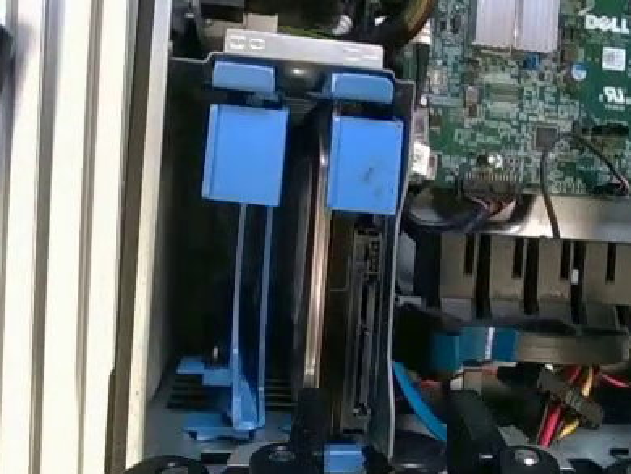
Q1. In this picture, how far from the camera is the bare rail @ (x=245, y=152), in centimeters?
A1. 17.5 cm

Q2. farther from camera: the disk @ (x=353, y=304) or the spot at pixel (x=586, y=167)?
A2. the spot at pixel (x=586, y=167)

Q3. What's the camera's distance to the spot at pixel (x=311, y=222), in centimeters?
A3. 19.8 cm

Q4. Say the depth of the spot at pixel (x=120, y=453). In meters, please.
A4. 0.163 m

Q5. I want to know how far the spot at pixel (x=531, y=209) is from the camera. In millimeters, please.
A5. 333 mm

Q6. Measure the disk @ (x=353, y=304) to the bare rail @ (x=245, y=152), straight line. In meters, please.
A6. 0.055 m

